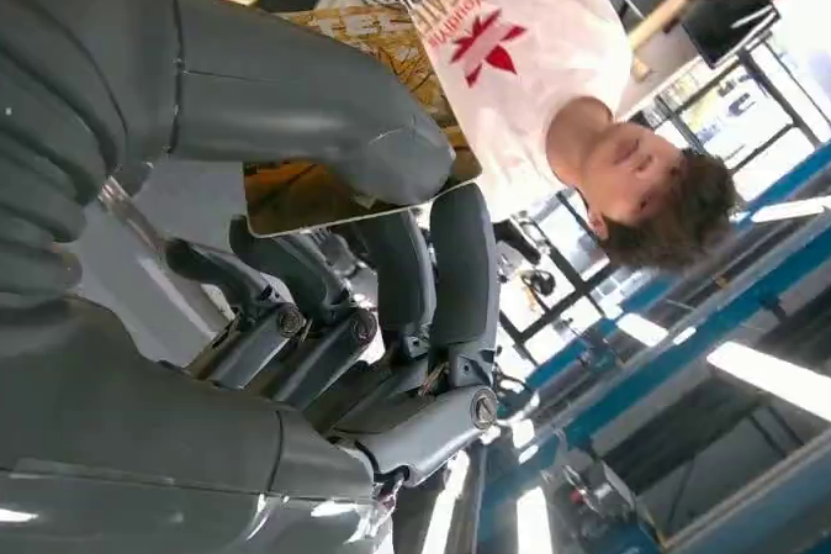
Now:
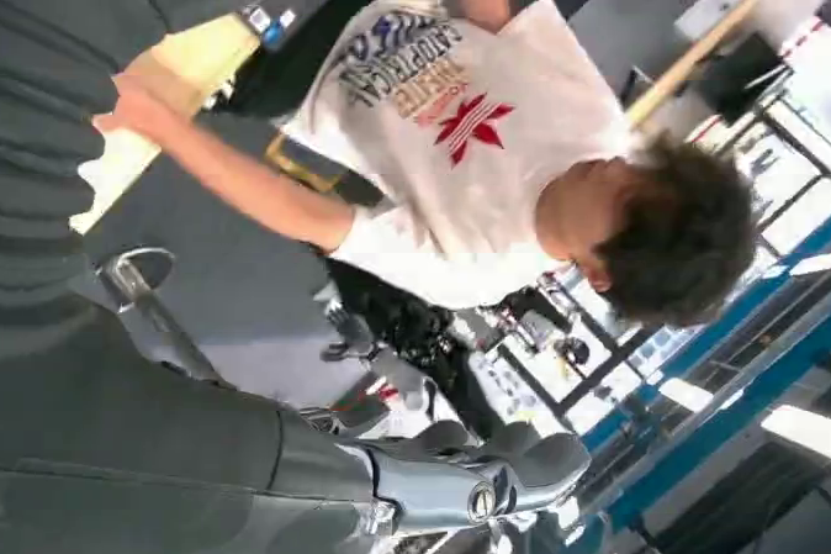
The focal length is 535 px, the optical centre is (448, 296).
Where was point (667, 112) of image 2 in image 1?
[656, 48]
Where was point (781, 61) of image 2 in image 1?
[768, 2]
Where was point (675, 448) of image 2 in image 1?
[627, 378]
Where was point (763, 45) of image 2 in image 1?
out of view
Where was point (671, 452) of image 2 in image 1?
[624, 381]
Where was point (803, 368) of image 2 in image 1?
[751, 310]
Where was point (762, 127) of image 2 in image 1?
[743, 70]
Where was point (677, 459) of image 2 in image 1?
[628, 387]
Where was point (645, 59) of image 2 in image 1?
out of view
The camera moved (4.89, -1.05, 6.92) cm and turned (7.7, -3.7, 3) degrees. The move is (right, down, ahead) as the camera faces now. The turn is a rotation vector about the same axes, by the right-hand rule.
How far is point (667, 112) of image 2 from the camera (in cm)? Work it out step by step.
In image 1: (656, 48)
Lens distortion: small
Without the rotation = (656, 48) rotated by (-7.7, 3.7, -3) degrees = (673, 115)
Disparity in x = 673 - 667 = 6 px, too small to triangulate
Depth by eye: about 271.2 cm
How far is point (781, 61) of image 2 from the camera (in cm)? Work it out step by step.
In image 1: (768, 2)
Lens distortion: small
Without the rotation = (768, 2) rotated by (-7.7, 3.7, -3) degrees = (780, 64)
Disparity in y = 64 - 61 = 3 px, too small to triangulate
Depth by eye: about 257.0 cm
